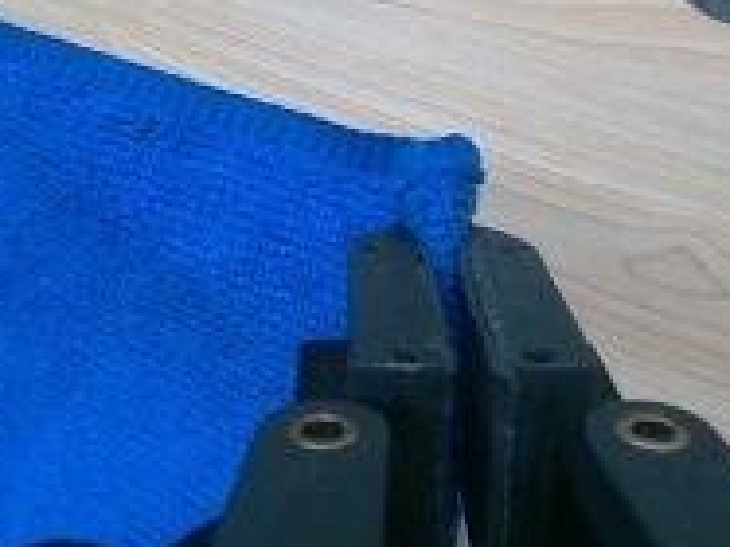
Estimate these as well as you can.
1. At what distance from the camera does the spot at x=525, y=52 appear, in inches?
approximately 8.3 in
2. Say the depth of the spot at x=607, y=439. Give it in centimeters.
approximately 6.9 cm
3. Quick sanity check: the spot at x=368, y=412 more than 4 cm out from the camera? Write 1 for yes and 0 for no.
1
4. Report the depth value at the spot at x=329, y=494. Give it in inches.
approximately 2.5 in
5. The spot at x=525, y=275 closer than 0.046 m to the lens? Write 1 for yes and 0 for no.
0
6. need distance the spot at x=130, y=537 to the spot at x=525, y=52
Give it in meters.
approximately 0.144 m
